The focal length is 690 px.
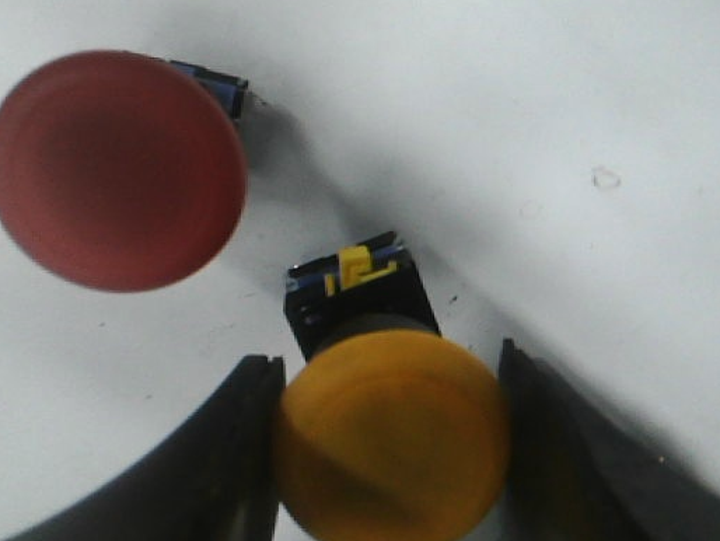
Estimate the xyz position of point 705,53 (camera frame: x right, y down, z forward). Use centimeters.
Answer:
(9.7, -6.1, 18.9)

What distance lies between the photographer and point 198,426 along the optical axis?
96 millimetres

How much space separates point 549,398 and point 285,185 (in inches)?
4.12

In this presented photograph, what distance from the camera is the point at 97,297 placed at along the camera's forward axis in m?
0.189

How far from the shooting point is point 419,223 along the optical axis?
0.633 ft

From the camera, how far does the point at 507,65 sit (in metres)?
0.184

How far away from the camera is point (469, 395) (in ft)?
0.346

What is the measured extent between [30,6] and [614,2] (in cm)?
14.9

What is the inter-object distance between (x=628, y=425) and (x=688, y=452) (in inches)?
0.96

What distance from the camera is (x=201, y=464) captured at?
0.277 feet

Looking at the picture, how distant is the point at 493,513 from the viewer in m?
0.221

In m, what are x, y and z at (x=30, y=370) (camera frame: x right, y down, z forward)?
(-0.089, 0.027, 0.192)

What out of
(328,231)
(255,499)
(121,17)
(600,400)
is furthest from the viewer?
(600,400)

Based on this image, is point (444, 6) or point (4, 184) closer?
point (4, 184)

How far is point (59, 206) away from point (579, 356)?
0.157m

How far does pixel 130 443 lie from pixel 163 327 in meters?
0.036

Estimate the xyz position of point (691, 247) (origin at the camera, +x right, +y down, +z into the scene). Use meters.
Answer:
(0.100, -0.007, 0.204)

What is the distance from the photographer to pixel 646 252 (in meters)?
0.203

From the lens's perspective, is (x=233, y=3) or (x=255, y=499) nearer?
(x=255, y=499)

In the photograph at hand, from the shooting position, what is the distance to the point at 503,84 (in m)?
0.185

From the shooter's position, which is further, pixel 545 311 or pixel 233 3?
pixel 545 311

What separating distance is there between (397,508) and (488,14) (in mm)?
131

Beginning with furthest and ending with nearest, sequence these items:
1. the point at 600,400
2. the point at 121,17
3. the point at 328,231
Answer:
the point at 600,400
the point at 328,231
the point at 121,17
